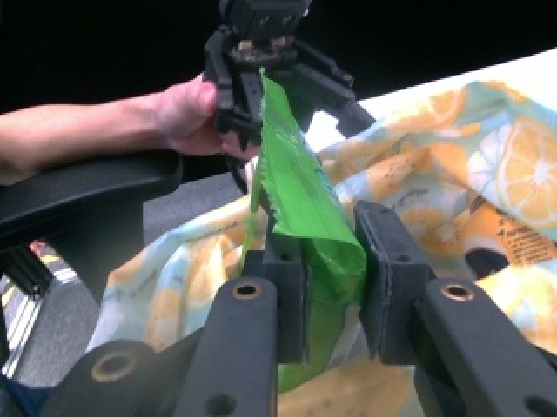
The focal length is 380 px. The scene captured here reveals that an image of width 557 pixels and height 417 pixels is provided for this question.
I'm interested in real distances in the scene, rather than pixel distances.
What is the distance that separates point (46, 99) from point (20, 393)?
1109 millimetres

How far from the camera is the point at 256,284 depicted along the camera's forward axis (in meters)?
0.07

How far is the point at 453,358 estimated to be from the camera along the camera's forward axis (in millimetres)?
55

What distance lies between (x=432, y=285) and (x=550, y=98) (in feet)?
1.41

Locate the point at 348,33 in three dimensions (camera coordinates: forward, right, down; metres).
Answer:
(1.198, 0.226, -0.561)

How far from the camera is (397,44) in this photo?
1241 millimetres

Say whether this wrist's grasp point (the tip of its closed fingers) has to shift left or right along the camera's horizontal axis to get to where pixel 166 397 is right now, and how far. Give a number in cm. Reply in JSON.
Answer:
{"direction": "left", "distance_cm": 3.1}

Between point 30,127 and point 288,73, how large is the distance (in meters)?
0.29

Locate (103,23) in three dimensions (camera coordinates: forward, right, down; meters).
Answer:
(1.072, -0.488, -0.519)

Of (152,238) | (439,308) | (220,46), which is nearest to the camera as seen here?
(439,308)

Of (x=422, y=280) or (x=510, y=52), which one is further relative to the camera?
(x=510, y=52)

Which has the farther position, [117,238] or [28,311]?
[28,311]

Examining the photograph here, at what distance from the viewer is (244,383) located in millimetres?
50

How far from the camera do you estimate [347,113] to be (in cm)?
25.5

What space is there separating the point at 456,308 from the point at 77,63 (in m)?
1.30

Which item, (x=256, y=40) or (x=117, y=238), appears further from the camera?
(x=117, y=238)

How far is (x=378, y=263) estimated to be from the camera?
0.249 ft

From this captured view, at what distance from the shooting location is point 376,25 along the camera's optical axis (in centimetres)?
119.8

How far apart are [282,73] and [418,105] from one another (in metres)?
0.11

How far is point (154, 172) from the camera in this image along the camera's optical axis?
14.04 inches

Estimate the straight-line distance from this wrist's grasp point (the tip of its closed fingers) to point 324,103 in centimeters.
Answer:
17.6

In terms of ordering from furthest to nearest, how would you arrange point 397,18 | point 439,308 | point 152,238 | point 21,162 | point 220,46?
point 152,238
point 397,18
point 21,162
point 220,46
point 439,308

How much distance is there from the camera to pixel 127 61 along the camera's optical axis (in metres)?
1.14

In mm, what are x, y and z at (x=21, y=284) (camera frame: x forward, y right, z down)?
(1376, -911, 269)

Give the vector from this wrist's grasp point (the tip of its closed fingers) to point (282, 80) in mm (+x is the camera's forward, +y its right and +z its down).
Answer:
(160, -11, -98)

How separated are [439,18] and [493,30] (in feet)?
0.69

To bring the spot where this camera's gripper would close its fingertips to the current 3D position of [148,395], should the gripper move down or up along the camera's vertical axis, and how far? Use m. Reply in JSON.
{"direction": "down", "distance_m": 0.020}
